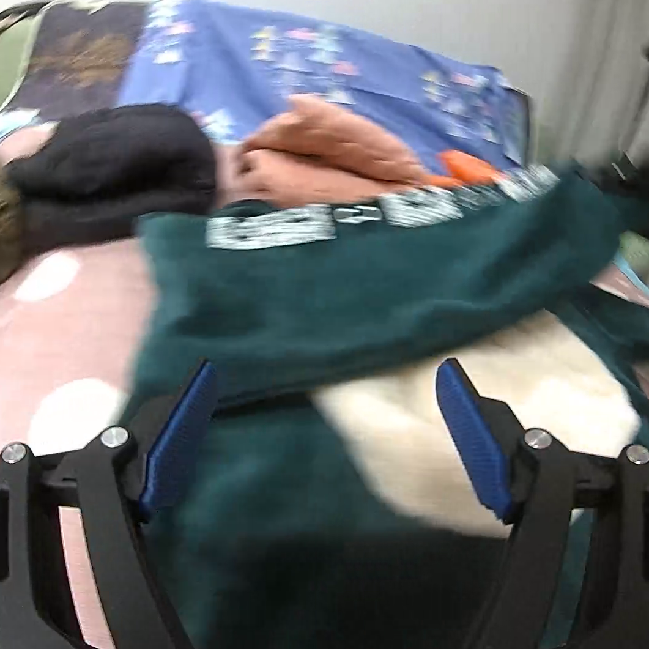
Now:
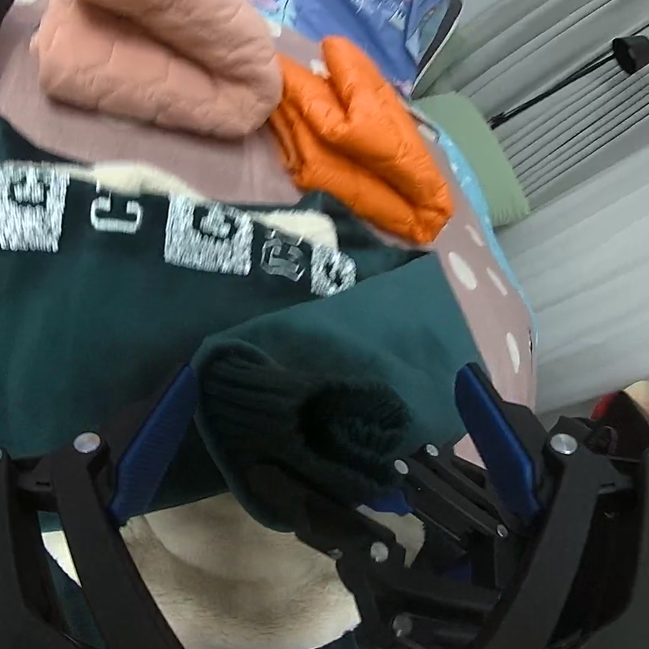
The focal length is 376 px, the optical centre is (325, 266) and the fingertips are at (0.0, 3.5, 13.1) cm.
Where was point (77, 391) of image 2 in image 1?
[362, 299]
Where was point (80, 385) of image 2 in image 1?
[364, 296]
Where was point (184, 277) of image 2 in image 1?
[416, 232]
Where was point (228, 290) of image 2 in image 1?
[447, 230]
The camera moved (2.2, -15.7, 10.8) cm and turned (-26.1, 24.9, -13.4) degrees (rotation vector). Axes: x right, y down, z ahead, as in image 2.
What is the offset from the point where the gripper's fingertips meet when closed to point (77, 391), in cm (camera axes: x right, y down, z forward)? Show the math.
In image 1: (362, 299)
Lens distortion: too large to triangulate
Estimated depth ≈ 12.7 cm
Right of the camera ≈ -10.5 cm
Down from the camera ≈ 5.3 cm
Offset = (right, down, depth) - fingertips = (-10.5, 5.3, 12.7) - (0.0, 3.5, 13.1) = (-10.5, 1.8, -0.4) cm
Would the fingertips close on that exact spot? no
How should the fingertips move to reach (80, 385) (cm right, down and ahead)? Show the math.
In image 1: (364, 296)
Lens distortion: too large to triangulate
Estimated depth ≈ 12.8 cm
Right of the camera ≈ -10.4 cm
Down from the camera ≈ 5.0 cm
Offset = (right, down, depth) - fingertips = (-10.4, 5.0, 12.8) - (0.0, 3.5, 13.1) = (-10.4, 1.5, -0.3) cm
Would the fingertips close on that exact spot? no
